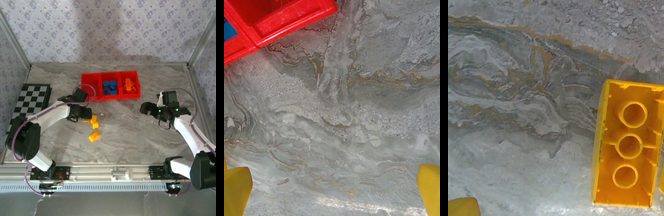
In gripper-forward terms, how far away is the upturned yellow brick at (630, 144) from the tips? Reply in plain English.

It's 40 millimeters.

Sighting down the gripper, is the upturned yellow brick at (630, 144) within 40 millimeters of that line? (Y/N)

Y

